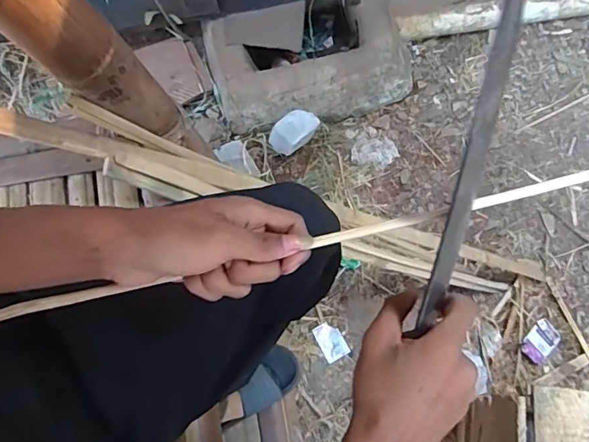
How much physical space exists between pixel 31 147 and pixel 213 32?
944mm

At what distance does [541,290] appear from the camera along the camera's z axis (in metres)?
1.185

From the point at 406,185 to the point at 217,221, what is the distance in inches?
41.82

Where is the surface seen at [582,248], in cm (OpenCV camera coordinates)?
(73.8, 7.1, 121.4)

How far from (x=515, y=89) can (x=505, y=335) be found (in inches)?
27.68

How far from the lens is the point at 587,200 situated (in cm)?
125.9

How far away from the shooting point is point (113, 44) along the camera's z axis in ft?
1.625

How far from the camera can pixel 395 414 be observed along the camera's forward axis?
1.064 ft

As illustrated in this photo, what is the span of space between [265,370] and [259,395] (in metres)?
0.046

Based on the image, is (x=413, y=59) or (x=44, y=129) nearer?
(x=44, y=129)

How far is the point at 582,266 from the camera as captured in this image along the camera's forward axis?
47.12 inches

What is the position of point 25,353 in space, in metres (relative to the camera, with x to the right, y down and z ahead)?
(-0.223, 0.110, 0.436)

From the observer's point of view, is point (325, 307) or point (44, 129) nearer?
point (44, 129)

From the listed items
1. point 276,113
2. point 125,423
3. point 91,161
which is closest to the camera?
point 125,423

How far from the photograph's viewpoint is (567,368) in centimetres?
112.8

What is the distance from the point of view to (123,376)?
451 mm

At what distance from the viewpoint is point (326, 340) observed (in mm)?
1200

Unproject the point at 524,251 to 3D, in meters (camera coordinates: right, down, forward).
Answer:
(0.589, 0.079, 1.224)

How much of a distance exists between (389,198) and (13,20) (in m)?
1.024

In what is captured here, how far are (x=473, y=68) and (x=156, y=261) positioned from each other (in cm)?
135.5

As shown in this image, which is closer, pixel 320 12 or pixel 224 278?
pixel 224 278

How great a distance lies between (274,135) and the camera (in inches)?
51.08

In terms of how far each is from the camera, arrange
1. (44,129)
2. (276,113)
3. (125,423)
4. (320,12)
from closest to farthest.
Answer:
(125,423) → (44,129) → (276,113) → (320,12)
